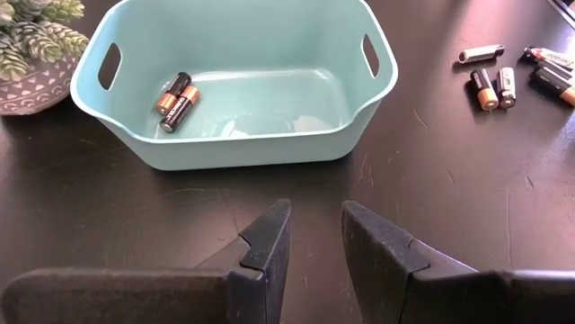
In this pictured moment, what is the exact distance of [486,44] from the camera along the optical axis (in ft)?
1.130

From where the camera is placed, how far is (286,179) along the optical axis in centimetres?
23.2

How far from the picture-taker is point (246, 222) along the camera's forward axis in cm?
21.0

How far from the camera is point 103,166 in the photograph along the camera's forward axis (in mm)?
236

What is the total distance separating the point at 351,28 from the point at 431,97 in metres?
0.109

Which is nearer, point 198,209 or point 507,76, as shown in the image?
point 198,209

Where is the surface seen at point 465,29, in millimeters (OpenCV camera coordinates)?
(222, -171, 364)

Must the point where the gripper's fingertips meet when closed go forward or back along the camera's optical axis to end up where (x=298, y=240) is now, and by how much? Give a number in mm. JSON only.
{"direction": "forward", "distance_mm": 93}

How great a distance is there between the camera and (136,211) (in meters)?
0.214

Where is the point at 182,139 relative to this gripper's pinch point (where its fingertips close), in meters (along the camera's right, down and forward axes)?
(-0.078, -0.035, 0.073)

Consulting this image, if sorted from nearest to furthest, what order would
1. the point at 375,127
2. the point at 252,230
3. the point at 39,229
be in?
the point at 252,230
the point at 39,229
the point at 375,127

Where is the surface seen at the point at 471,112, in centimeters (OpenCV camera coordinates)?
(17.2, -4.9, 27.4)

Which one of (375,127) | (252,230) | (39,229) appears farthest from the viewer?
(375,127)

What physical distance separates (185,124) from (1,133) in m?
0.161

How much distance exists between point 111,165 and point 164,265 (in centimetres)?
10.2

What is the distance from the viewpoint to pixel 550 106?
0.284 m

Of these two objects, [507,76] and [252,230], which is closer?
[252,230]

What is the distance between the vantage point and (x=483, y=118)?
27.0 cm

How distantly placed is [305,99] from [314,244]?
13.9cm

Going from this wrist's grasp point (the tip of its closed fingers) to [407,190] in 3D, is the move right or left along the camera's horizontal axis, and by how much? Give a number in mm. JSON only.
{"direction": "right", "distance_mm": 79}

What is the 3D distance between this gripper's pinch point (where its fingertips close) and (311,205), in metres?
0.110

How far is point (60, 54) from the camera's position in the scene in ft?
0.710

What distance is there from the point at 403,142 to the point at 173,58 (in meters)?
0.222

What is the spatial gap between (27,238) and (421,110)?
332mm

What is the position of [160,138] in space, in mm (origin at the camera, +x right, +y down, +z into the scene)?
(-111, -23, 248)

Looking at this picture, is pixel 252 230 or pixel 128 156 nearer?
pixel 252 230

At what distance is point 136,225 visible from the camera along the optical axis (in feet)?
0.680
